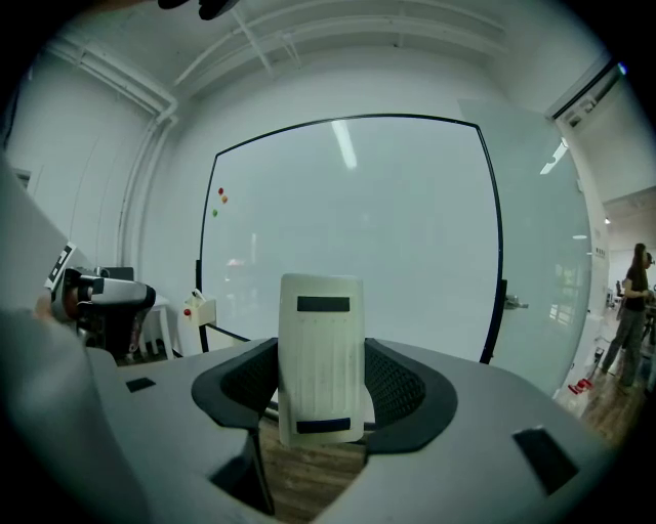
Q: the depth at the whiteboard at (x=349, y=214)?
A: 45.6 cm
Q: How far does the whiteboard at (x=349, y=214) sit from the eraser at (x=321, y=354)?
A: 42.4 cm
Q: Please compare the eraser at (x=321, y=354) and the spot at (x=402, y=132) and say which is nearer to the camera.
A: the eraser at (x=321, y=354)
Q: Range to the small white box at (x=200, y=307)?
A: 54.2 cm
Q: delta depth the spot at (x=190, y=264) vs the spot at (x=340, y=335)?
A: 59.3 cm
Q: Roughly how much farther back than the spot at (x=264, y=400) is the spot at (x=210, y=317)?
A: 51.7 cm
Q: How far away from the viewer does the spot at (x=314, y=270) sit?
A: 48.2 cm
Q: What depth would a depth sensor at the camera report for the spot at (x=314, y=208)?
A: 48.6 cm
